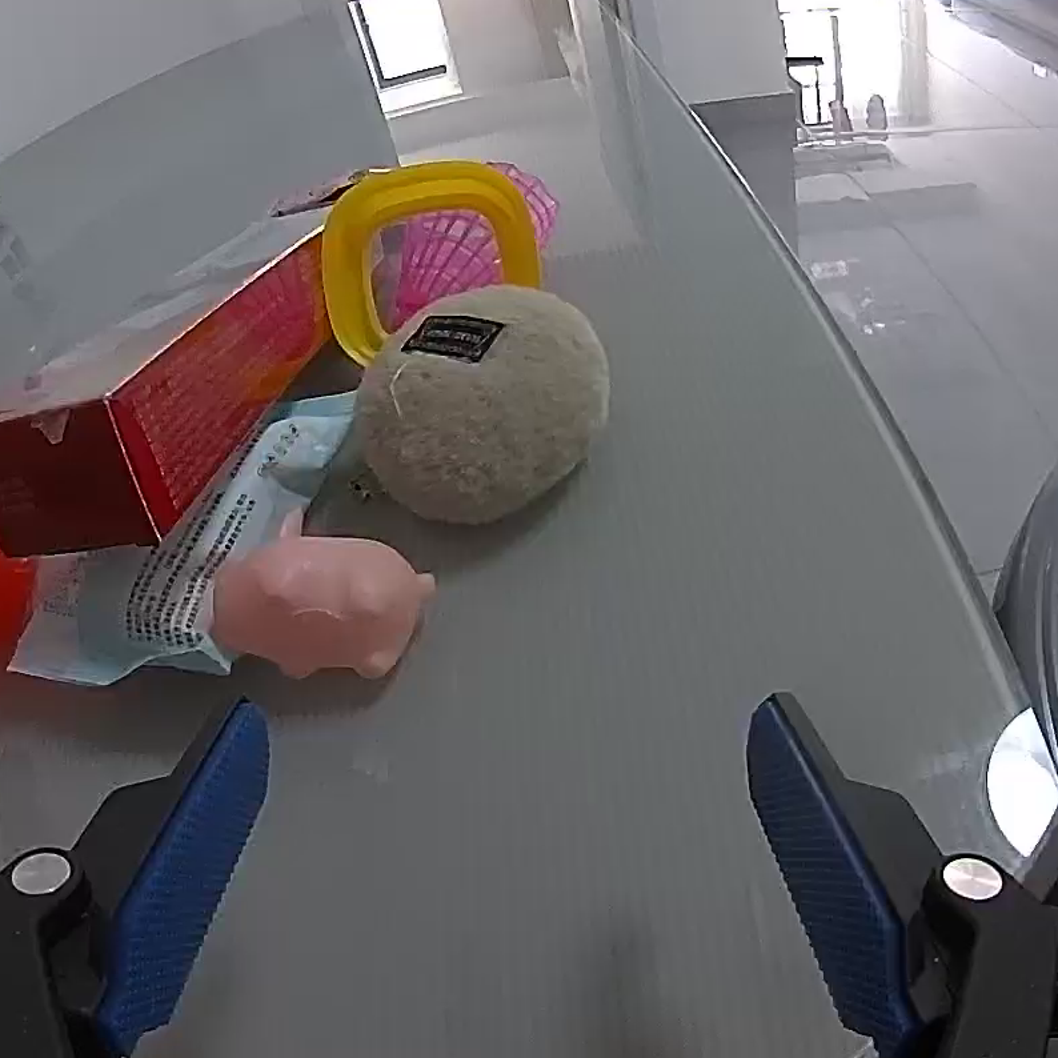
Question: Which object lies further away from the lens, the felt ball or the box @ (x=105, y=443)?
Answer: the felt ball

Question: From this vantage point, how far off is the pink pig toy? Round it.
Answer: 18 cm

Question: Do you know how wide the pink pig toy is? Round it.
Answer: 5 cm

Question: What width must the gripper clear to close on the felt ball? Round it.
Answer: 7 cm

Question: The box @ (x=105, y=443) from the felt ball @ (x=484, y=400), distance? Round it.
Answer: 9 cm

